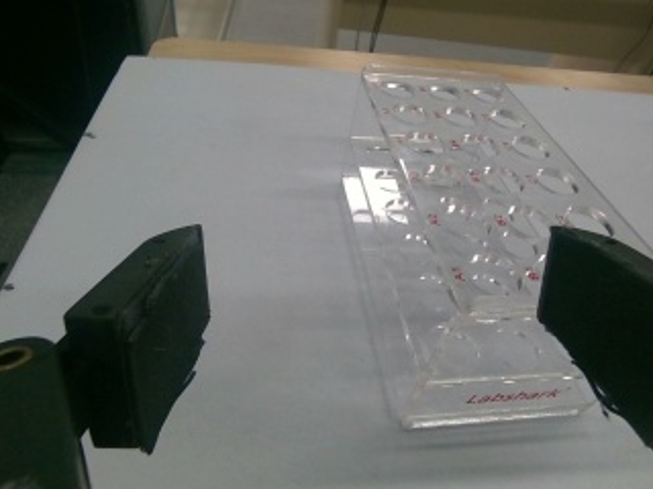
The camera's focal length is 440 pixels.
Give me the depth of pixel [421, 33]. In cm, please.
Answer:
146.0 centimeters from the camera.
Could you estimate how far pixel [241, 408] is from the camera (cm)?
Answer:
Pixel [241, 408] sits about 16.5 centimeters away.
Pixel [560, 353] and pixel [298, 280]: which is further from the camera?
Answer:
Pixel [298, 280], it's more distant.
